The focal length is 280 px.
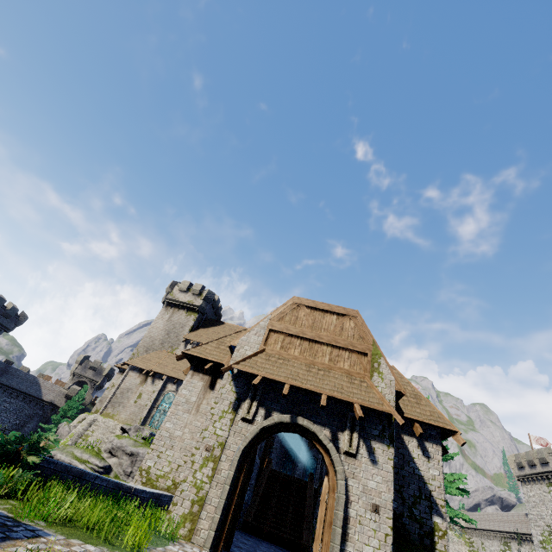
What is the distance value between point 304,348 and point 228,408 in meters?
3.72

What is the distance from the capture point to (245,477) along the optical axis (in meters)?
9.17

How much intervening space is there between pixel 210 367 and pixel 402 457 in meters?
9.26

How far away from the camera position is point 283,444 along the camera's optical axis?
123 feet

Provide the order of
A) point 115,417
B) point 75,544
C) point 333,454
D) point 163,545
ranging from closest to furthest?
point 75,544 → point 163,545 → point 333,454 → point 115,417

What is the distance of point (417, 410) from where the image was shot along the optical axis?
1247cm

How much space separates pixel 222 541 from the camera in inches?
309

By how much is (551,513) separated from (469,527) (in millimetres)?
27439

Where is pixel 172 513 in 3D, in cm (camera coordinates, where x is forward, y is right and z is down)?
(816, -305, 703)

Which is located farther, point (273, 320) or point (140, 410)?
point (140, 410)

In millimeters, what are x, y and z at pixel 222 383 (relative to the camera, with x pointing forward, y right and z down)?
(10594, -2036, 4122)

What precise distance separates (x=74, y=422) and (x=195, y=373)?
27.8 meters

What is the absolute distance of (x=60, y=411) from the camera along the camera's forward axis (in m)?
42.2

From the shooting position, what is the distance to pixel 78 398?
144ft

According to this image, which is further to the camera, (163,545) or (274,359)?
(274,359)

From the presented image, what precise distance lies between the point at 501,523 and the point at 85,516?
238 feet

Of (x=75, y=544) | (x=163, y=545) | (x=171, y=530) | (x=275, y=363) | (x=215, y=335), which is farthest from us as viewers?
(x=215, y=335)

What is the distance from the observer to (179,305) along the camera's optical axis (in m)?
41.6

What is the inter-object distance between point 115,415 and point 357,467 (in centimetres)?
2989

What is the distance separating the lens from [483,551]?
52.2 meters

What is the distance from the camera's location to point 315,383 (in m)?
9.96

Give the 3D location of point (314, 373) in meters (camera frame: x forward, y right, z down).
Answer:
(10.55, 1.47, 3.71)
